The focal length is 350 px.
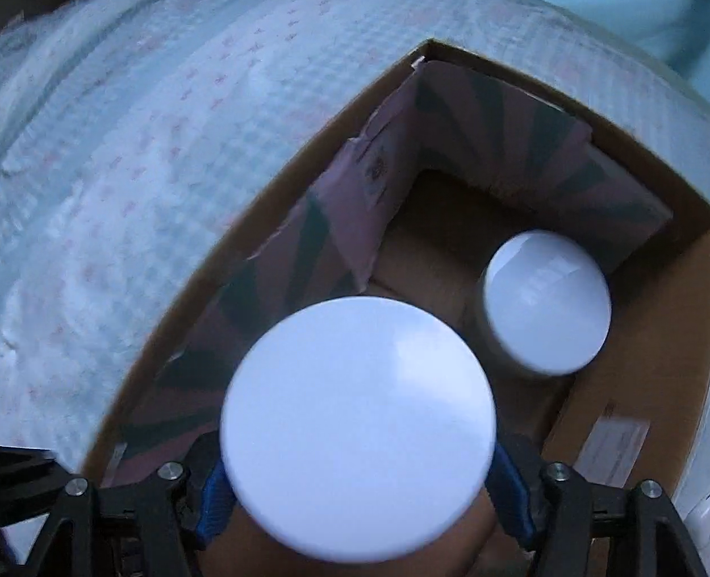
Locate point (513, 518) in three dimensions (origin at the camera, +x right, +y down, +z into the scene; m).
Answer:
(0.036, 0.052, 0.062)

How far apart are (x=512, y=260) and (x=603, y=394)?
0.076m

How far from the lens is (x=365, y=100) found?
119mm

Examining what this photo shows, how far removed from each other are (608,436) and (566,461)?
24 mm

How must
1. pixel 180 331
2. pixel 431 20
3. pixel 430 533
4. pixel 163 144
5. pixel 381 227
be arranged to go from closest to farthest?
pixel 430 533
pixel 180 331
pixel 381 227
pixel 163 144
pixel 431 20

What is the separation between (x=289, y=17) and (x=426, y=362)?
0.419 metres

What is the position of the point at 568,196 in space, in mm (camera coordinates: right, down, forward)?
(108, -48, 151)

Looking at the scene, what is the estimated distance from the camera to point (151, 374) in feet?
0.307

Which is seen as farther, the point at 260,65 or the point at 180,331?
the point at 260,65

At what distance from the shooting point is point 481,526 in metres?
0.144

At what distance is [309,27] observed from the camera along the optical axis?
297 mm

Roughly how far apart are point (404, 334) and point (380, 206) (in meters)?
0.103

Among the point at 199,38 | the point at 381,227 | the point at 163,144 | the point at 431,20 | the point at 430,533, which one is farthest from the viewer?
the point at 199,38

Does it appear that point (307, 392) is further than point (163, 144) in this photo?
No

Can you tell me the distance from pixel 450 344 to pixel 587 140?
118 mm

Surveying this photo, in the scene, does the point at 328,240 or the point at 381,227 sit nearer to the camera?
the point at 328,240

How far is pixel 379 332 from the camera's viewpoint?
0.076 meters

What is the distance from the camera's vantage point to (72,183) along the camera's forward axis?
0.857 feet

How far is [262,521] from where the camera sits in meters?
0.061

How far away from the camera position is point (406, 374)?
72 millimetres

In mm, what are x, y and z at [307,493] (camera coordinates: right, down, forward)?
(-10, 41, 62)

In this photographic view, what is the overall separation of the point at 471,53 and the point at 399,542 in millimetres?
173

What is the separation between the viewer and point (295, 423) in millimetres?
68
